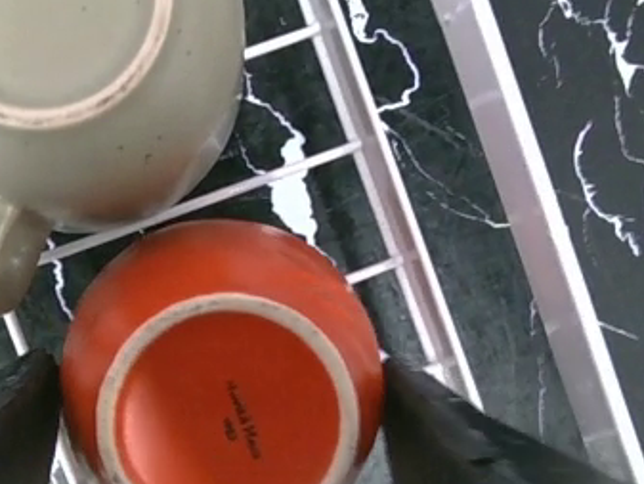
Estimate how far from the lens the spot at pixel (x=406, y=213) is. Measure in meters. 0.157 meters
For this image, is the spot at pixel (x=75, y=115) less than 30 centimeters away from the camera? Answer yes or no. yes
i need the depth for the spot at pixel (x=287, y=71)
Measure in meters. 0.209 meters
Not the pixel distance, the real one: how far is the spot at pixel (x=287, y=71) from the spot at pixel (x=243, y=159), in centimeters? 2.7 centimeters
